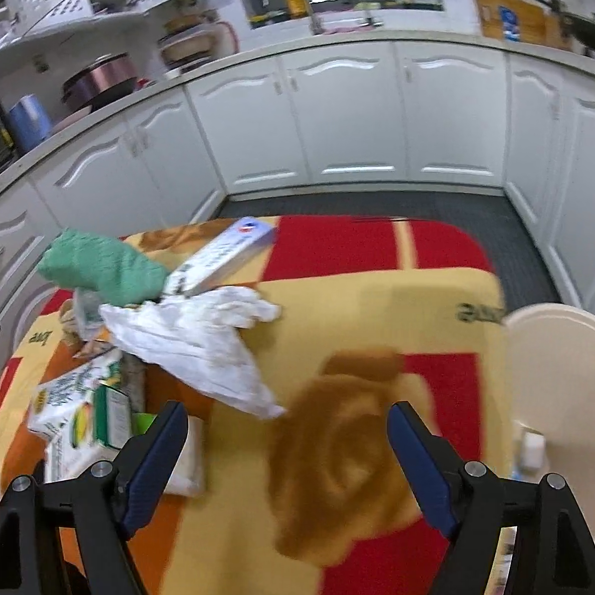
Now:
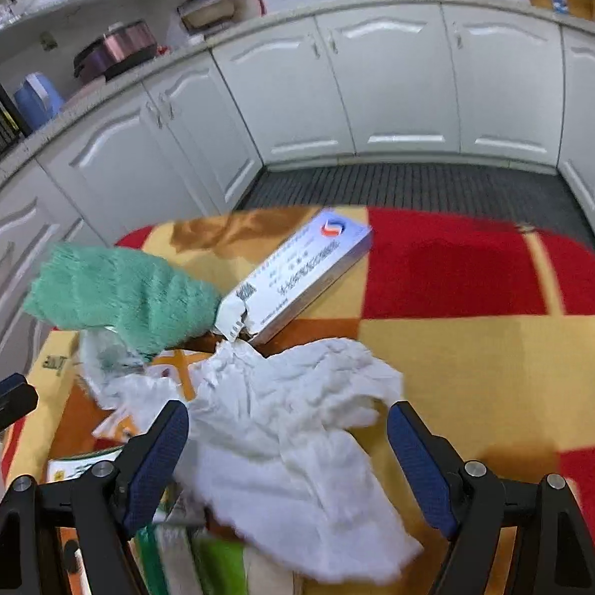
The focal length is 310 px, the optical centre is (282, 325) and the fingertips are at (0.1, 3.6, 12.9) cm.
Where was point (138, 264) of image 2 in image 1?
[116, 245]
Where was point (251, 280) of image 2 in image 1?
[189, 261]
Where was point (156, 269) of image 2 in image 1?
[127, 250]
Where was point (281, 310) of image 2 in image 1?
[206, 276]
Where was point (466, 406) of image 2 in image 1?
[325, 325]
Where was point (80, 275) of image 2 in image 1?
[79, 248]
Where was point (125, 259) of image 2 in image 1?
[108, 241]
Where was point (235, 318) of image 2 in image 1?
[176, 282]
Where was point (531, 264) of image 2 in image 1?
[394, 239]
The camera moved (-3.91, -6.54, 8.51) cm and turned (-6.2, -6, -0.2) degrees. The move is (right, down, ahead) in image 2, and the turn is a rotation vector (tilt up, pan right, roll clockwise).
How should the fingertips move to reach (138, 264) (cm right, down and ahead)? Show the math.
In image 1: (116, 245)
Lens distortion: too large to triangulate
Estimated depth ~ 17.3 cm
Right of the camera ~ -8.8 cm
Down from the camera ~ -3.8 cm
Offset = (right, down, depth) - fingertips = (-8.8, -3.8, 17.3) - (0.1, 3.6, 12.9) = (-8.9, -7.4, 4.4) cm
Between the fingers? no
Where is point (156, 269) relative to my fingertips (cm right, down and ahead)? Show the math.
In image 1: (127, 250)
Lens distortion: too large to triangulate
Estimated depth ~ 18.2 cm
Right of the camera ~ -8.0 cm
Down from the camera ~ -3.5 cm
Offset = (right, down, depth) - fingertips = (-8.0, -3.5, 18.2) - (0.1, 3.6, 12.9) = (-8.1, -7.1, 5.3) cm
Between the fingers? no
